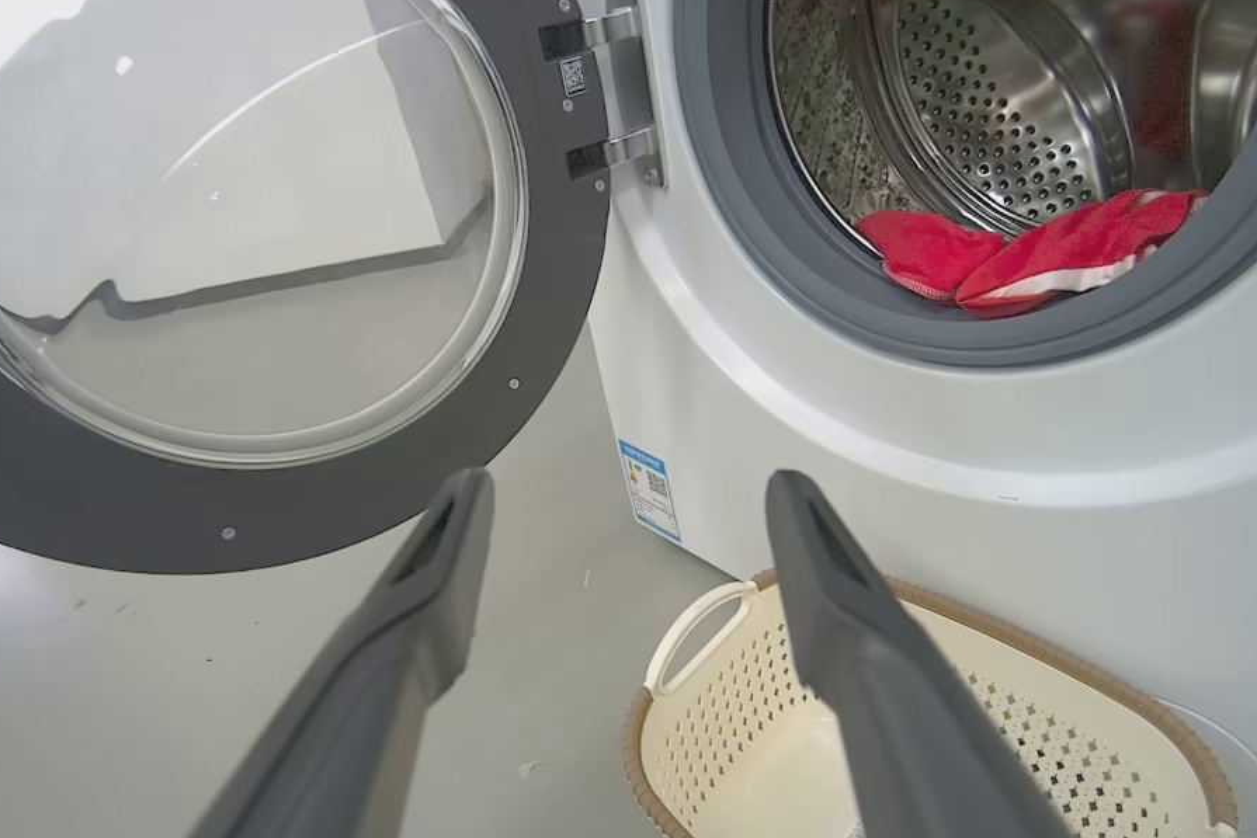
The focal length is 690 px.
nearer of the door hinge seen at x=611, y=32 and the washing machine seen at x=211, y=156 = The washing machine.
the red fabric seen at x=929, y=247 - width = 2.0 inches.
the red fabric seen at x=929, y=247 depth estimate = 16.7 inches.
